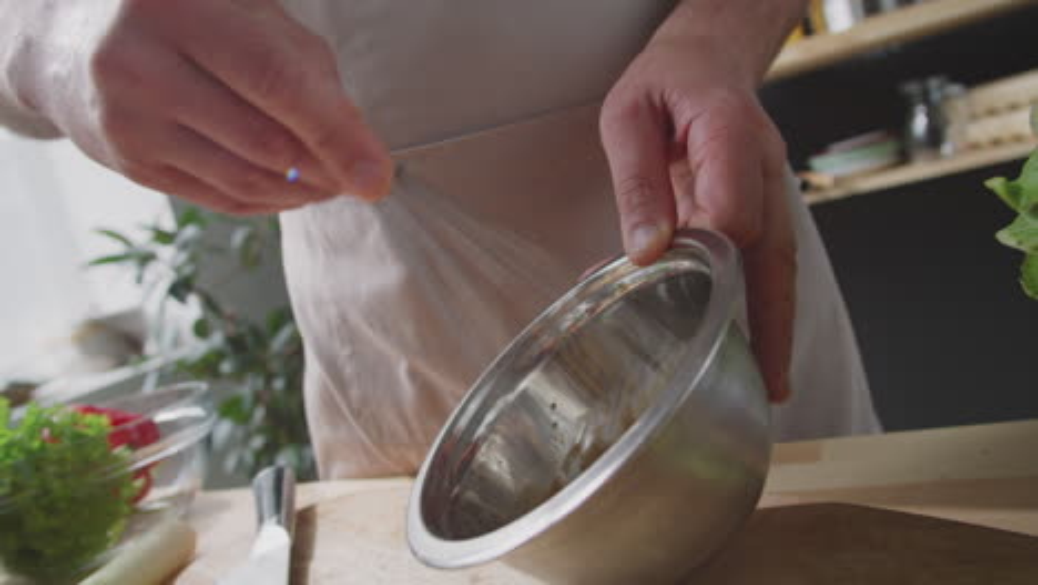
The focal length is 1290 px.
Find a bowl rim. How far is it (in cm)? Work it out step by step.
Pixel: (624, 446)
Endpoints: (429, 561), (735, 247)
Size in the image = √((735 - 429)² + (561 - 247)²) = 438 px
True size ≈ 18.7 cm
Distance from the camera = focal length × true size / size in the image = 1290 × 18.7 / 438 = 55.1 cm
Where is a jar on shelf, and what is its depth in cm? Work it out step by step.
Pixel: (925, 118)
Endpoints: (921, 160), (925, 78)
Size in the image = √((925 - 921)² + (160 - 78)²) = 82 px
True size ≈ 10.8 cm
Distance from the camera = focal length × true size / size in the image = 1290 × 10.8 / 82 = 169.9 cm
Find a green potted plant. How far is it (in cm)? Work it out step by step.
Pixel: (227, 333)
Endpoints: (176, 218), (300, 477)
Size in the image = √((300 - 176)² + (477 - 218)²) = 287 px
True size ≈ 40.0 cm
Distance from the camera = focal length × true size / size in the image = 1290 × 40.0 / 287 = 179.8 cm
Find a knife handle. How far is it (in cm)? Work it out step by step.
Pixel: (276, 497)
Endpoints: (273, 466), (289, 535)
Size in the image = √((289 - 273)² + (535 - 466)²) = 71 px
True size ≈ 4.5 cm
Distance from the camera = focal length × true size / size in the image = 1290 × 4.5 / 71 = 81.8 cm
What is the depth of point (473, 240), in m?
0.85
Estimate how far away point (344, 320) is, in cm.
89.2
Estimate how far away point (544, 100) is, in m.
0.82
